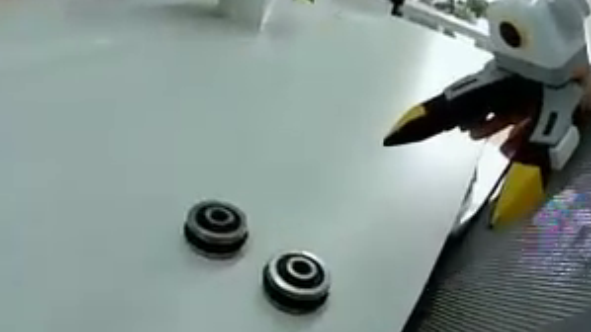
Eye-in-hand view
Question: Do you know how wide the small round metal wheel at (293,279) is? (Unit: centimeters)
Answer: Approx. 4.2 cm

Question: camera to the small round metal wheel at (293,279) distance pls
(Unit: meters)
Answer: Approx. 0.252 m

